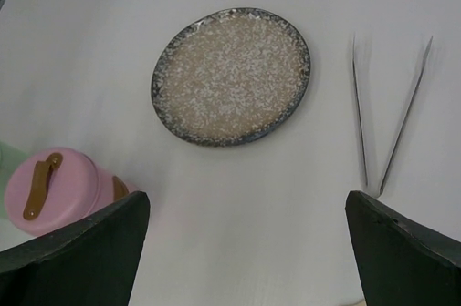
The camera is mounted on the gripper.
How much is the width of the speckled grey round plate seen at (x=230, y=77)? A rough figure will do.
about 27 centimeters
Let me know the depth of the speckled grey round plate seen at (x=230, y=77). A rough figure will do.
about 61 centimeters
